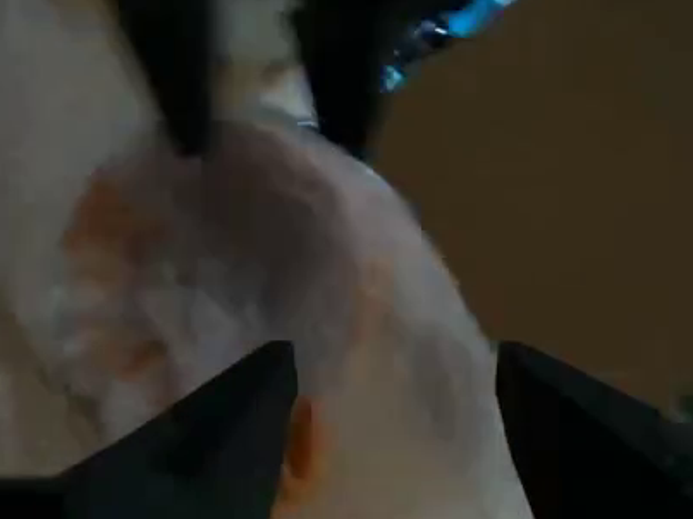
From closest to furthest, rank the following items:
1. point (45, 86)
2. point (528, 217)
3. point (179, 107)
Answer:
point (179, 107)
point (45, 86)
point (528, 217)

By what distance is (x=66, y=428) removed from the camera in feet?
0.52

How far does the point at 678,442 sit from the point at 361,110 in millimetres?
162

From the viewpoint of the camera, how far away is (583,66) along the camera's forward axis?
1.161 feet

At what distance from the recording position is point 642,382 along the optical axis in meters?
0.30

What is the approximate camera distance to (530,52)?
1.225 ft

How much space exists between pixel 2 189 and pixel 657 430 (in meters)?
0.21

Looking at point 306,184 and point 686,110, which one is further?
point 686,110

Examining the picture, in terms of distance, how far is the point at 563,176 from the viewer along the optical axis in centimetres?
34.7

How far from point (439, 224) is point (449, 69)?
0.370 ft

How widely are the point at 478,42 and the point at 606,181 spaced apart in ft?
0.45

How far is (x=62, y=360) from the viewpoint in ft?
0.54

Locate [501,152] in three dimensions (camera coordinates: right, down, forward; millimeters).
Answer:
(103, -72, 373)

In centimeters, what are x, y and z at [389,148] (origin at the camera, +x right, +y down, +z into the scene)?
(3.2, -8.3, 41.8)

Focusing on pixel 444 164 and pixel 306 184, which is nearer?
pixel 306 184

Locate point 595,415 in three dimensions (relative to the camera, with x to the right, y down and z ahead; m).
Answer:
(0.033, 0.020, 0.073)

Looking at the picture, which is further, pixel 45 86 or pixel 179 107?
pixel 45 86

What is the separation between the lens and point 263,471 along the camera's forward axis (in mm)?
81

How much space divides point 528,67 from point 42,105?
29.2 cm

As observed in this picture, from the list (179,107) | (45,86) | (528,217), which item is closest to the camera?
(179,107)

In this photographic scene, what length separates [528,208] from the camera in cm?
35.5

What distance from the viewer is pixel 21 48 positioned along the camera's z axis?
261mm

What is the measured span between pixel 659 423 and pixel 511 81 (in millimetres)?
344
